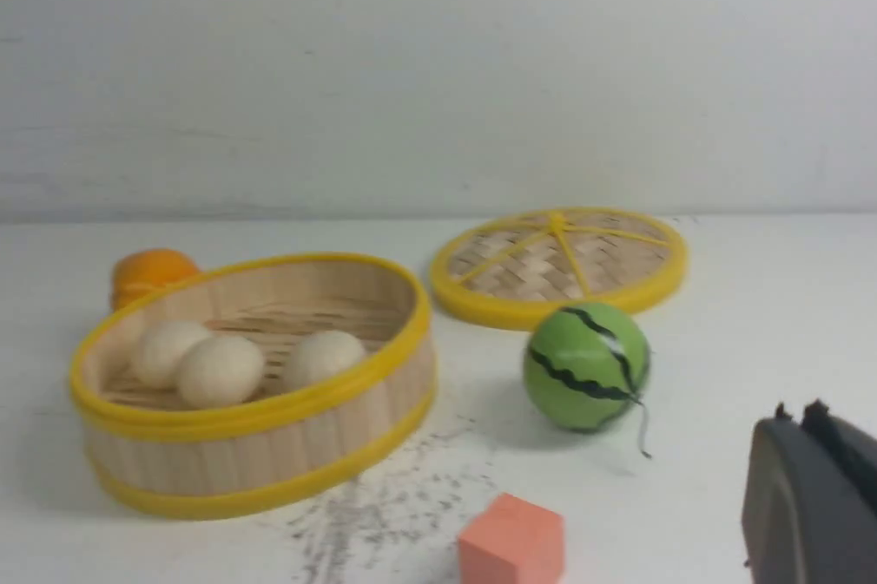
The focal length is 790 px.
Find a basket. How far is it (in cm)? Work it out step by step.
Location: (214, 463)
Endpoints: (84, 429), (431, 342)
Span in pixels = √((431 − 84)² + (429 − 342)²) = 358 px
Actual span ≈ 20.4 cm
Depth = focal length × actual span / span in pixels = 790 × 20.4 / 358 = 45.0 cm
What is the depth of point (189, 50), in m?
0.827
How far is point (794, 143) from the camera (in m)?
0.732
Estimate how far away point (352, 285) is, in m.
0.601
